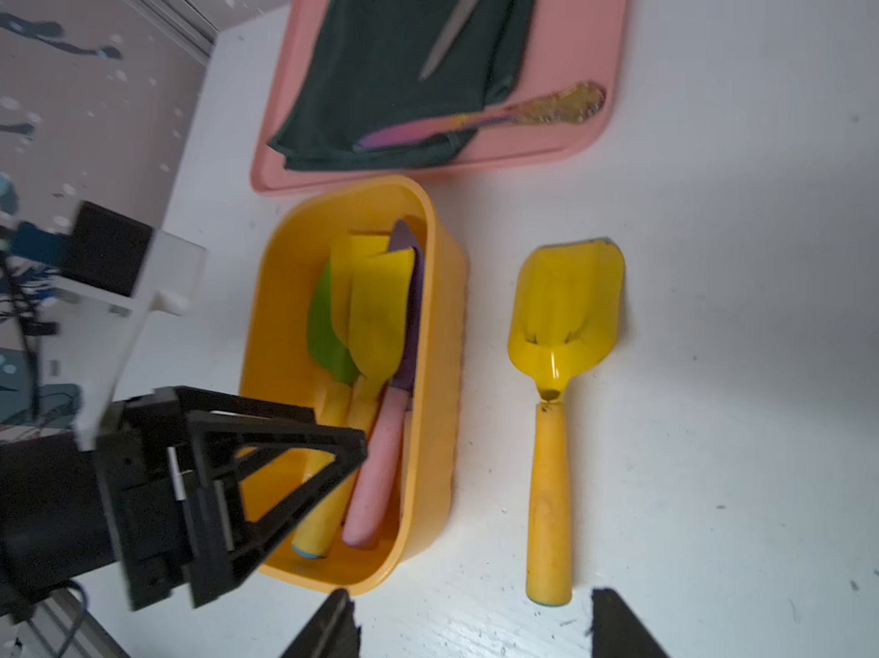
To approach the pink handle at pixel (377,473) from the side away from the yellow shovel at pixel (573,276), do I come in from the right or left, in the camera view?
left
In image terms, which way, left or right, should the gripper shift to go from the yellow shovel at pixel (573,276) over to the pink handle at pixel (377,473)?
left
